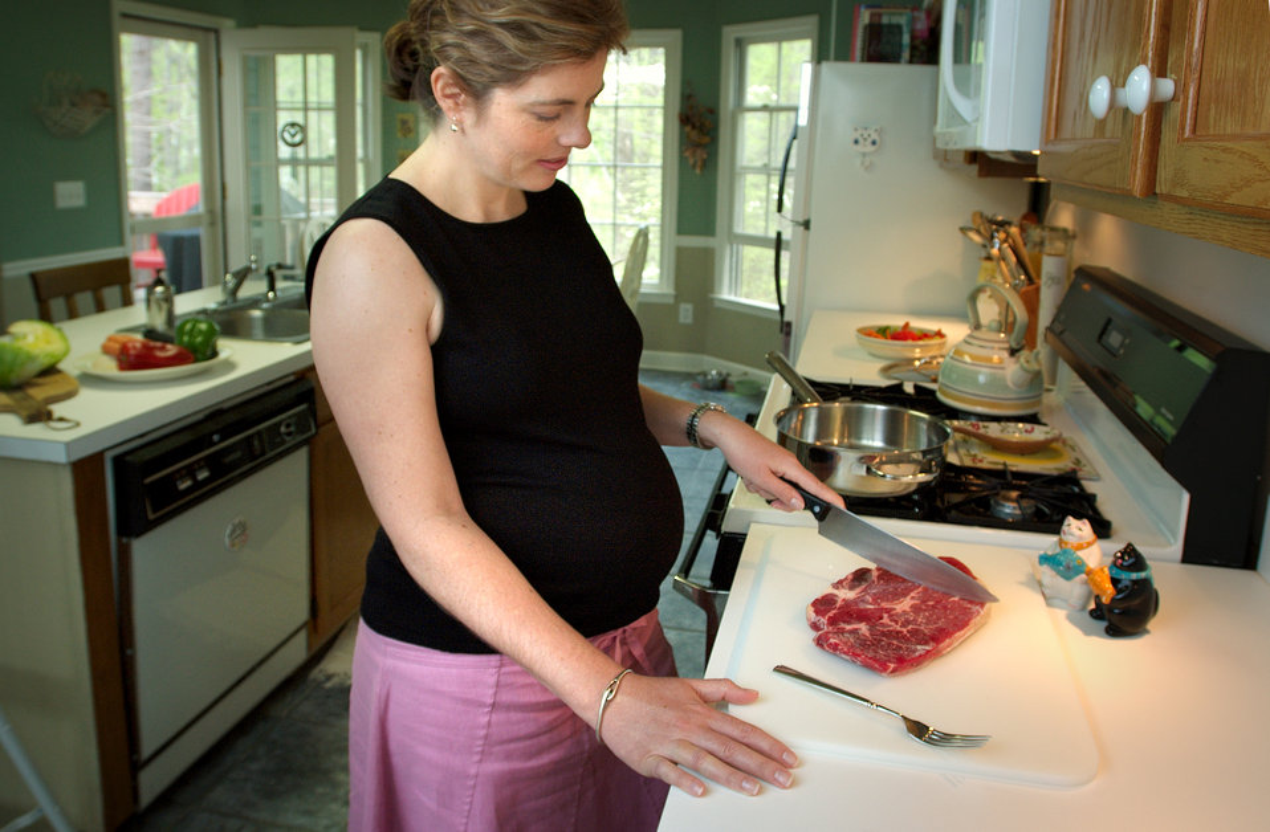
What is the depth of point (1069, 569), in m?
1.306
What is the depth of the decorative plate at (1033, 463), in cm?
182.8
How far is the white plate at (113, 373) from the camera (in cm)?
231.1
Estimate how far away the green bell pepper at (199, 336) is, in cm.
241.8
